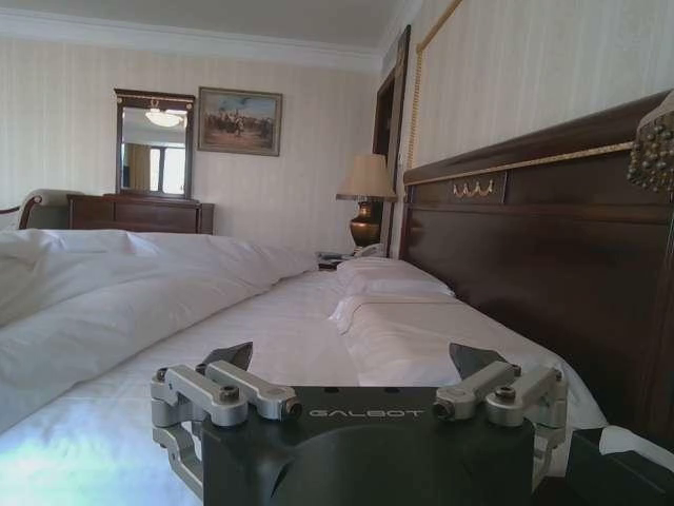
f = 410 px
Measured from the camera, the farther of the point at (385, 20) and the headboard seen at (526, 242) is the point at (385, 20).
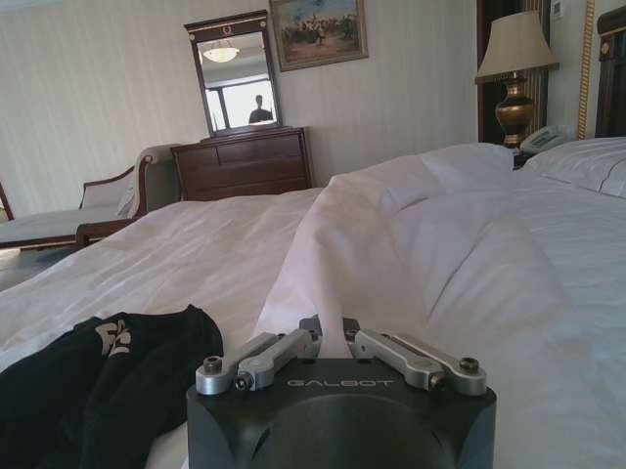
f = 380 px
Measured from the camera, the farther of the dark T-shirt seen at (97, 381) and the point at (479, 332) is the dark T-shirt seen at (97, 381).
